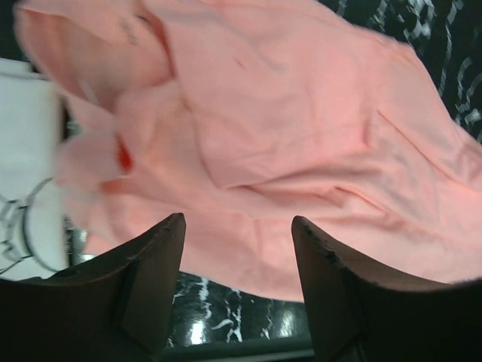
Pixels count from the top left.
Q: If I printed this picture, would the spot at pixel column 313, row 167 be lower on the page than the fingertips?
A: No.
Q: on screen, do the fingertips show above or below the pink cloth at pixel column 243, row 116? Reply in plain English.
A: The fingertips appear below the pink cloth at pixel column 243, row 116 in the photo.
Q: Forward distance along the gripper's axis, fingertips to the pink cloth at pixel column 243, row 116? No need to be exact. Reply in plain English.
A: Close to 14 cm.
